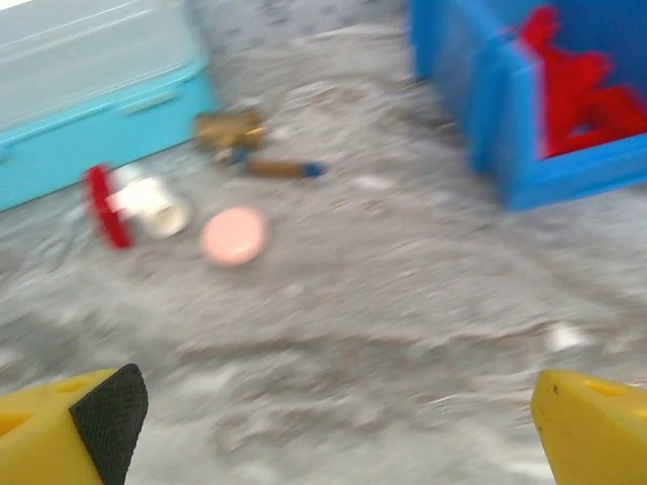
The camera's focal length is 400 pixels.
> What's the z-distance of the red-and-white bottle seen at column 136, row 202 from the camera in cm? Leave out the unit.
30.9
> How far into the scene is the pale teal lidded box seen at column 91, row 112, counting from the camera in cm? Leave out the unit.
32.9
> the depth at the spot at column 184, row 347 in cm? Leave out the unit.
27.5
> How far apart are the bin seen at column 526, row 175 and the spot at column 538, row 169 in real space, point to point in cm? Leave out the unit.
0.8
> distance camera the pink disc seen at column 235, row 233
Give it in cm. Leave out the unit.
30.0
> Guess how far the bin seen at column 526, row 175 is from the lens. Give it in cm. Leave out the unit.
24.2
